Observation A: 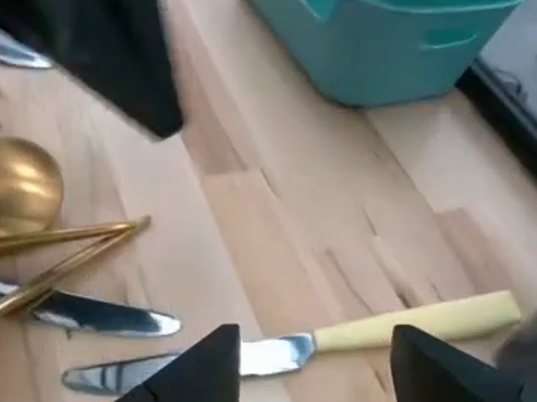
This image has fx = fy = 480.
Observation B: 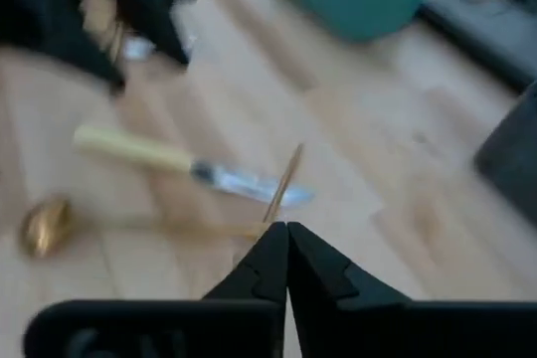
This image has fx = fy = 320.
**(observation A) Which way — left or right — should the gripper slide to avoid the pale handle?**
left

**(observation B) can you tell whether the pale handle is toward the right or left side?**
left

